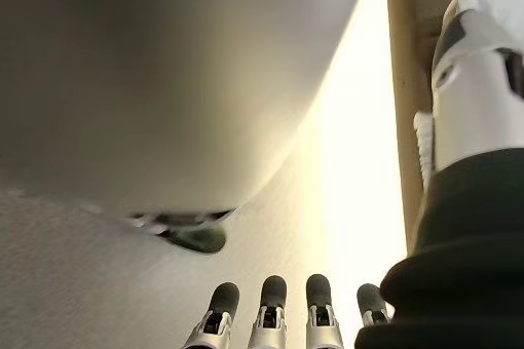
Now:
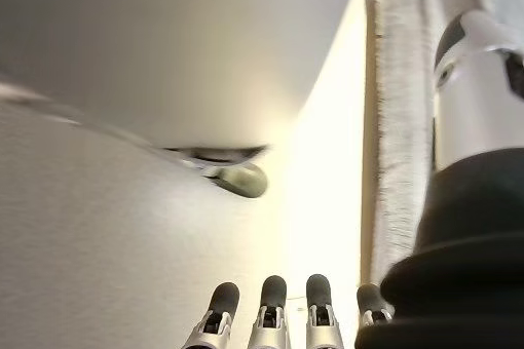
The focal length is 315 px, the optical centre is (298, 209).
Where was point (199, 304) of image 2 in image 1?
out of view
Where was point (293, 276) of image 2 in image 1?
out of view
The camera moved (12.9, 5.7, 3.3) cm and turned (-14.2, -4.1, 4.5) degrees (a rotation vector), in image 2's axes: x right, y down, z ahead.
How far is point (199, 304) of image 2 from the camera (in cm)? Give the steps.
Match in image 1: out of view, so can't triangulate
Estimated depth: about 57.3 cm
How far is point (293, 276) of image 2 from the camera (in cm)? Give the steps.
Match in image 1: out of view, so can't triangulate
Estimated depth: about 59.2 cm
